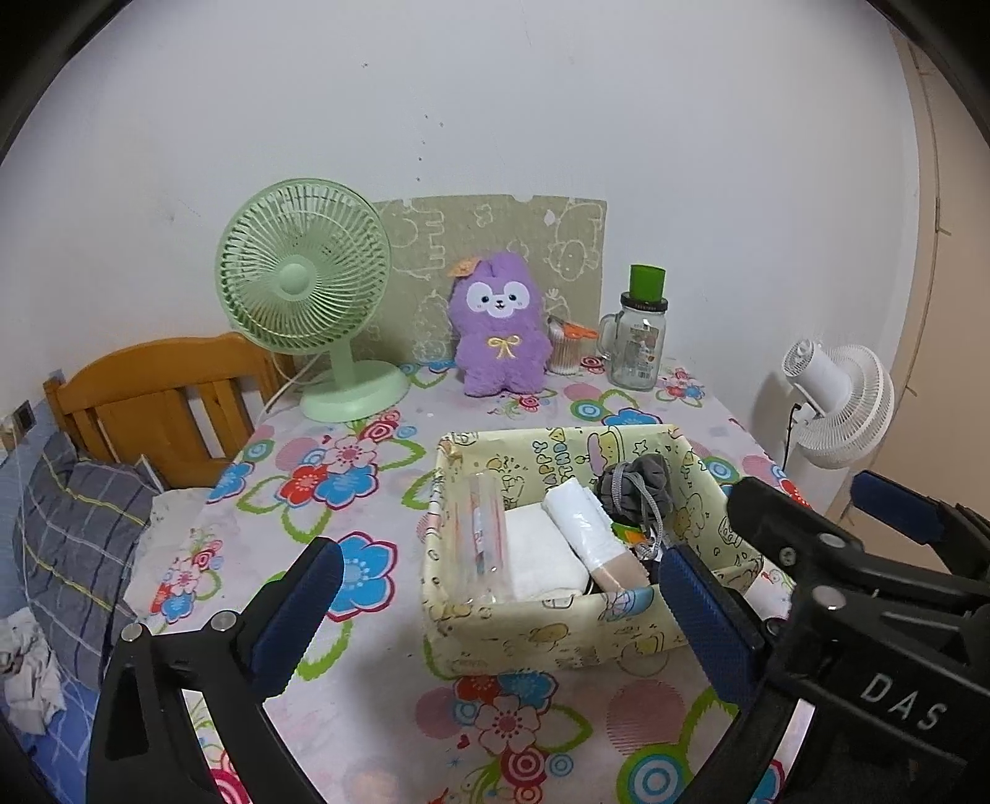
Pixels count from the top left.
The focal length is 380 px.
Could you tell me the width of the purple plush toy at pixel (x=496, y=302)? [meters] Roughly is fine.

It's about 0.12 m across.

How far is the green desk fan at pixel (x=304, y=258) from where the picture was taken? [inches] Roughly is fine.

13 in or so.

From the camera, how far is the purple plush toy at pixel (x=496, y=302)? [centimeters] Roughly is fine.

Maybe 52 cm.

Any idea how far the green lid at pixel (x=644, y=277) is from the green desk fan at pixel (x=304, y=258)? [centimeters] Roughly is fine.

Best guess: 43 cm.

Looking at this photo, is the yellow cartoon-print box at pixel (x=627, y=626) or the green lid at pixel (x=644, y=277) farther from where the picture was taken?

The green lid is further away.

